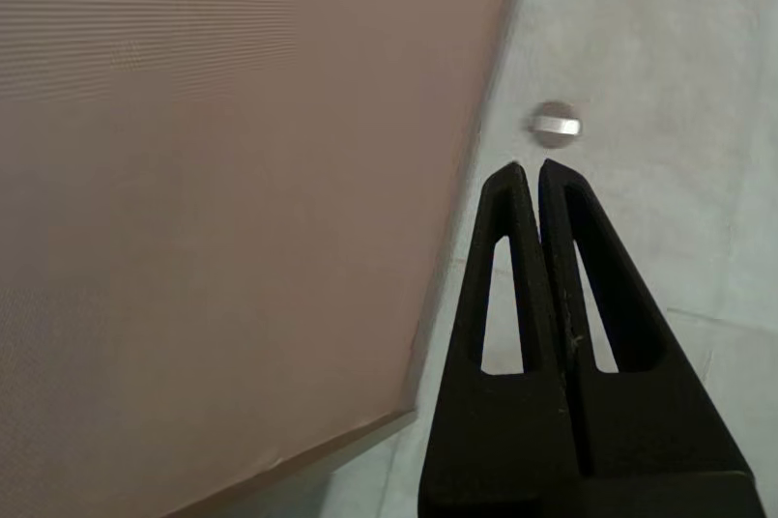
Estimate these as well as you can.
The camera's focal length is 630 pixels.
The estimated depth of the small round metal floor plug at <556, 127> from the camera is 75.9 cm.
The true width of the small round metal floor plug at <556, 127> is 6.1 cm.
